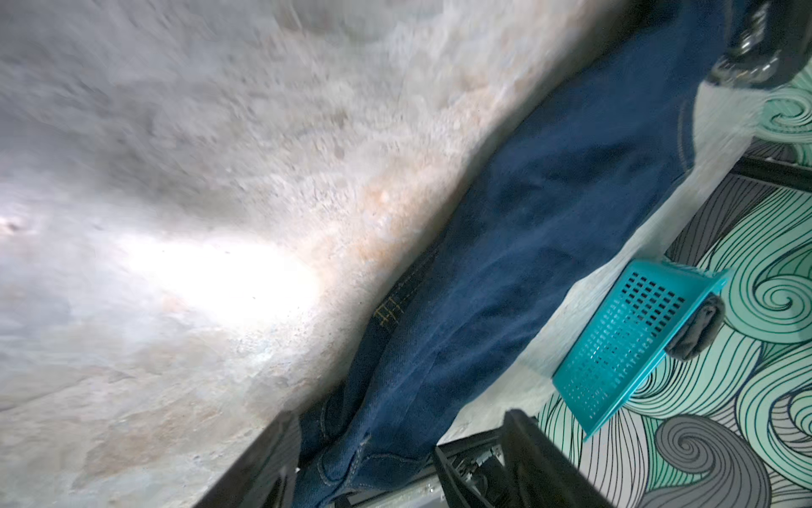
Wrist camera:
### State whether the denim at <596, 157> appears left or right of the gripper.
right

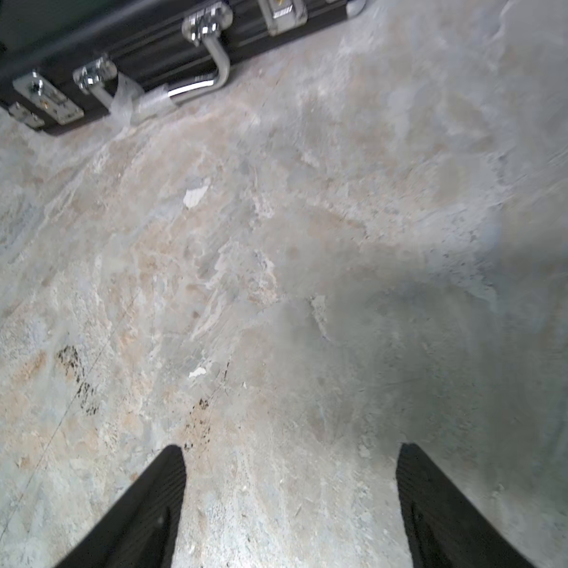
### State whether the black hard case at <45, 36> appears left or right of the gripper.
left

